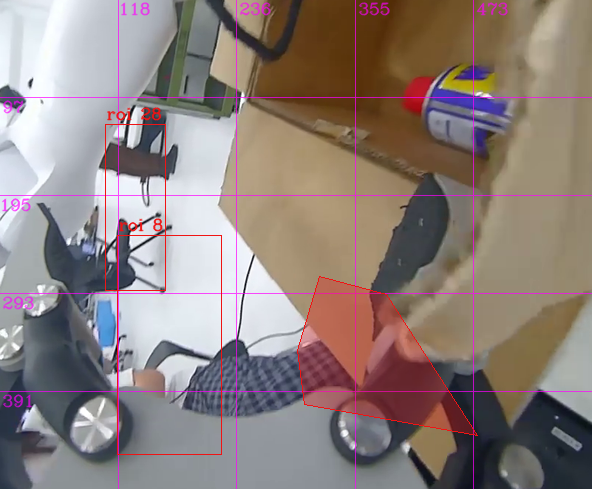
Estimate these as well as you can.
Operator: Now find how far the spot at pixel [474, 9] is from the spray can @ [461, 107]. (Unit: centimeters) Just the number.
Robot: 12.5
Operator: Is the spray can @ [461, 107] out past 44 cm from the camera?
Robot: no
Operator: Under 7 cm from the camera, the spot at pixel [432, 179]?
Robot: no
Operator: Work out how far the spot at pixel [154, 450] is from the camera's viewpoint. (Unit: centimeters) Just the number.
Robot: 5.8
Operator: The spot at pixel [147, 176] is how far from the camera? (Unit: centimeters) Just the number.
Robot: 280.1
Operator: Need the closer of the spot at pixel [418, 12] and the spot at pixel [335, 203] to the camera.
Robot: spot at pixel [335, 203]
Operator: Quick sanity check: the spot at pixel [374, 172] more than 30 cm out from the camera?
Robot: no
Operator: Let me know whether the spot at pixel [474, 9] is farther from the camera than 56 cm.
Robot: no
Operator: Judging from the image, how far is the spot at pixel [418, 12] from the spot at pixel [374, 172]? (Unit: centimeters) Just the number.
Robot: 24.9
